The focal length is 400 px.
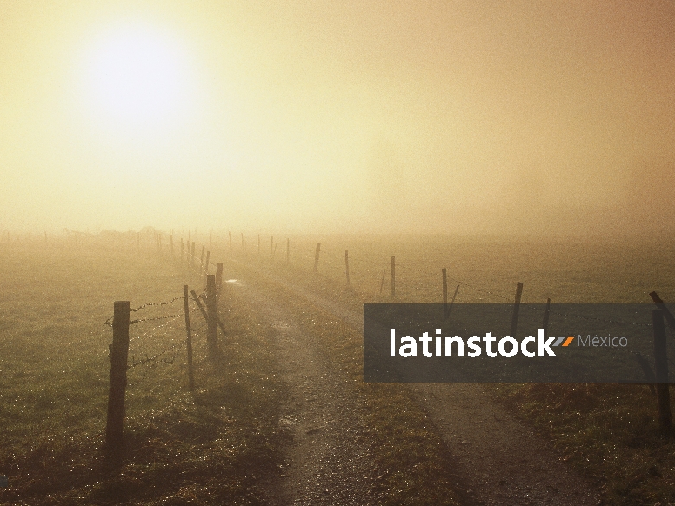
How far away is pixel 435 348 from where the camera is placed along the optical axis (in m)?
17.1

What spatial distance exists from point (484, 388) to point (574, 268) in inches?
1368

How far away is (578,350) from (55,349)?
2224 centimetres

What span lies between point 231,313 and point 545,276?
28.6m

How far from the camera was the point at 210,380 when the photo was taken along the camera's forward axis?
43.9 feet

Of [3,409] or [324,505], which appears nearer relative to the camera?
[324,505]

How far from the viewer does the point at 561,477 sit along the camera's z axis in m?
8.57

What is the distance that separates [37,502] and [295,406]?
6.41 meters

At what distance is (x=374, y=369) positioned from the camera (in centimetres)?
1463

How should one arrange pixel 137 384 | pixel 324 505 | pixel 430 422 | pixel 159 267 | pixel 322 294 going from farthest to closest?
pixel 159 267, pixel 322 294, pixel 137 384, pixel 430 422, pixel 324 505

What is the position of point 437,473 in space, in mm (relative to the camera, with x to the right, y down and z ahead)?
(2109, 4659, 8446)

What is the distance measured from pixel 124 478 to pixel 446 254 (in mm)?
51420

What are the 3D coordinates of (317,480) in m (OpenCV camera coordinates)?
(-0.43, 4.89, 8.50)

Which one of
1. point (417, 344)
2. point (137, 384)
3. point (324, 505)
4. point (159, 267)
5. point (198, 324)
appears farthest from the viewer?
point (159, 267)

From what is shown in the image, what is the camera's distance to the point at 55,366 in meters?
15.4

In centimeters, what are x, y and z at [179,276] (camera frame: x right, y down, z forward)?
(-1479, 228, 3663)

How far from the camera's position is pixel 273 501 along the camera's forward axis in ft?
25.7

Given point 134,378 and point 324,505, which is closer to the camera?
point 324,505

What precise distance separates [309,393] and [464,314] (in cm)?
1159

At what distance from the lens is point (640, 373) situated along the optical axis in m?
13.2

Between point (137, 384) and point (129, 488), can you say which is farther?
point (137, 384)

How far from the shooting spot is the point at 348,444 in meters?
9.85

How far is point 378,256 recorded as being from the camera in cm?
5305
